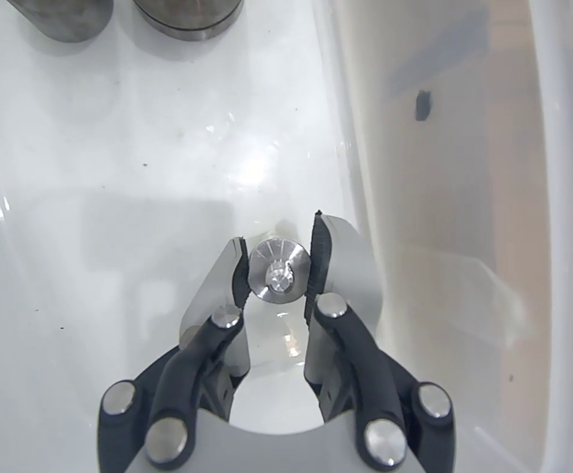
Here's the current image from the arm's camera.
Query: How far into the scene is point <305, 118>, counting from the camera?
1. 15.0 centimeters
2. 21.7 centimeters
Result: 1. 15.0 centimeters
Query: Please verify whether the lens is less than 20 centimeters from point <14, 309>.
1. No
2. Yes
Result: 2. Yes
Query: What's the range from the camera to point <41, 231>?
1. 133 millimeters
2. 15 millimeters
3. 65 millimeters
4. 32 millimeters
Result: 1. 133 millimeters
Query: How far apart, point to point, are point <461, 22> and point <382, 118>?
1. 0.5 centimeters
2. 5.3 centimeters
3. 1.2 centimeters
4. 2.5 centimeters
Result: 2. 5.3 centimeters
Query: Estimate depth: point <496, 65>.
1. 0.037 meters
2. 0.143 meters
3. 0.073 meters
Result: 3. 0.073 meters
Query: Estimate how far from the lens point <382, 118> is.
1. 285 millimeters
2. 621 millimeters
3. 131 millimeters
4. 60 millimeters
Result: 3. 131 millimeters
